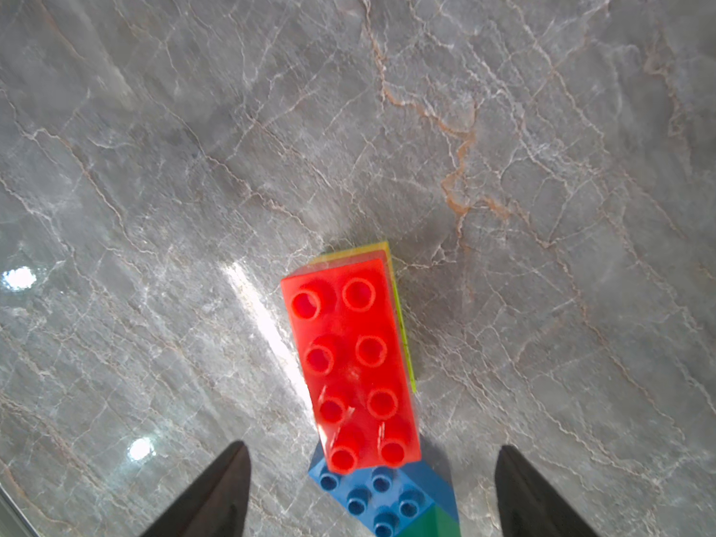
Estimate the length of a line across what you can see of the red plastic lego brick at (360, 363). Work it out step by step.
Actual span ≈ 3.1 cm
Edge pixels: (303, 373), (403, 356)
Span in the image = sqrt((403 - 303)^2 + (373 - 356)^2) = 101 px
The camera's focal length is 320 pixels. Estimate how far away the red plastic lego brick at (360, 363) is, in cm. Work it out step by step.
Distance from the camera = focal length * actual span / span in the image = 320 * 3.1 / 101 = 9.8 cm
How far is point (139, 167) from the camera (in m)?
0.142
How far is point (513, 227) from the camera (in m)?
0.135
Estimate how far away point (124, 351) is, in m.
0.160
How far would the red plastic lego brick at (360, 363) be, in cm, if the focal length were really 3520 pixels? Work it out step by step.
Distance from the camera = focal length * actual span / span in the image = 3520 * 3.1 / 101 = 108.0 cm
